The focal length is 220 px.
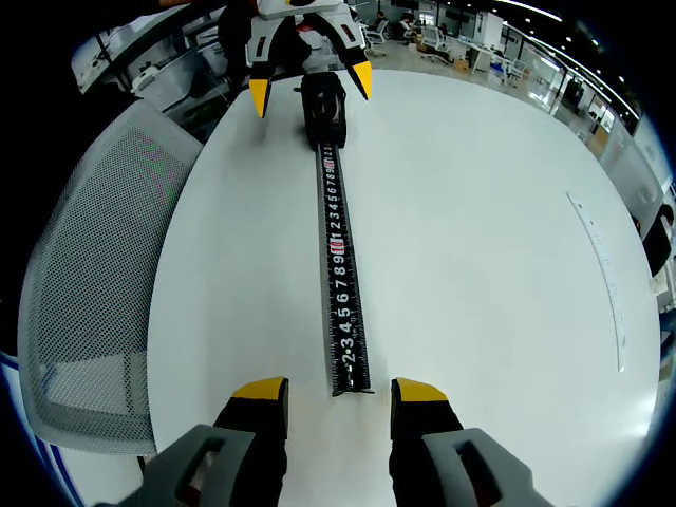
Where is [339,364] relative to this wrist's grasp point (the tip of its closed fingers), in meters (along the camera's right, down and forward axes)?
(-0.004, -0.002, 0.005)

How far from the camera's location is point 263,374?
0.474ft

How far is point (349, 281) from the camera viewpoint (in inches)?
6.14

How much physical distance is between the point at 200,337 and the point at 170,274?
82mm

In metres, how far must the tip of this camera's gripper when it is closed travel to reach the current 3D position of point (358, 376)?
0.009

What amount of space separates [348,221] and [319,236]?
0.087 feet

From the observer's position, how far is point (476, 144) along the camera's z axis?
0.23 meters

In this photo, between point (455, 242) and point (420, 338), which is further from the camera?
point (455, 242)

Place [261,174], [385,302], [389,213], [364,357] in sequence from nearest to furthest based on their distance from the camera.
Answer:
[364,357], [385,302], [389,213], [261,174]

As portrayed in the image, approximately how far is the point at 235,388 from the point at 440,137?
0.35m

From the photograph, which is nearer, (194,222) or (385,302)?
(385,302)

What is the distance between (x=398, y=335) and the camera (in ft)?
0.49

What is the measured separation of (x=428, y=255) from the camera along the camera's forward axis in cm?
17.1

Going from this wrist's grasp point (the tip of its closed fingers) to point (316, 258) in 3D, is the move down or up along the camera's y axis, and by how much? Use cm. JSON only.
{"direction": "up", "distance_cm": 7.0}

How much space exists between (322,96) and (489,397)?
32.2cm

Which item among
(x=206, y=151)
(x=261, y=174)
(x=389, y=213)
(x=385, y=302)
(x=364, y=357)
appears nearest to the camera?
(x=364, y=357)

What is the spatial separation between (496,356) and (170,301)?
0.29 meters

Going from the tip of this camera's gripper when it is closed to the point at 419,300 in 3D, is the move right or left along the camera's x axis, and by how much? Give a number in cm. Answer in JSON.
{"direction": "right", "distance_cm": 5.5}

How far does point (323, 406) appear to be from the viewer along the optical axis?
13.4 centimetres

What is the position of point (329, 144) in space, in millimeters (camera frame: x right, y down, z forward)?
(-12, -137, 219)

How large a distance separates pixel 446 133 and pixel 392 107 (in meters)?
0.09

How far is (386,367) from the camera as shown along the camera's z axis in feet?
0.47

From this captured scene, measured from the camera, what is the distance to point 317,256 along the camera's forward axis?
0.18 metres

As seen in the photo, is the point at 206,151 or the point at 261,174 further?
the point at 206,151

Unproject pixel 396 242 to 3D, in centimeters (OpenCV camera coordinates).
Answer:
(4.6, -2.1, 17.7)

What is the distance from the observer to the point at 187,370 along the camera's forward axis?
146mm

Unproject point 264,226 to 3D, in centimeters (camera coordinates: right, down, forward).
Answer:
(-6.9, -3.8, 19.3)
